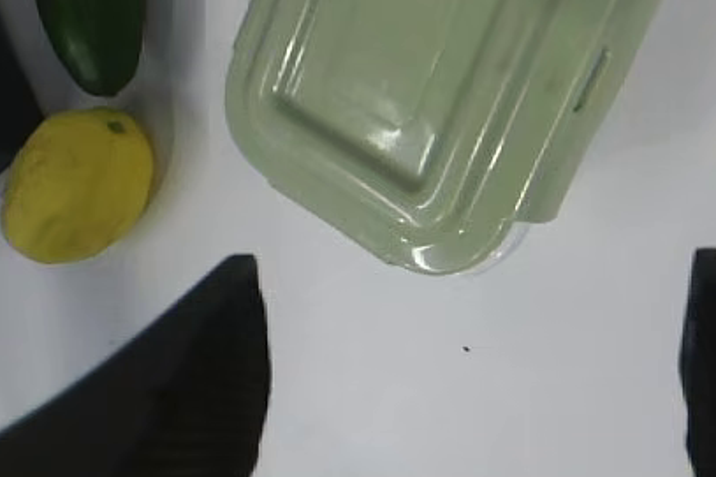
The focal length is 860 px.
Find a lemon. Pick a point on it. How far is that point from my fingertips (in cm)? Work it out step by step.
Where the fingertips would meet: pixel (468, 311), depth ≈ 12.1 cm
Lemon: pixel (80, 178), depth ≈ 31.2 cm
Ahead = object depth - fingertip depth = 31.2 - 12.1 = 19.1 cm
Right of the fingertips ≈ -14.2 cm
Down from the fingertips ≈ -0.8 cm
Total distance = √(ahead² + right² + down²) = √(19.1² + (-14.2)² + (-0.8)²) = 23.8 cm
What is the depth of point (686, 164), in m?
0.25
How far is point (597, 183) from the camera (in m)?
0.27
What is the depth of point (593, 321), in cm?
27.1
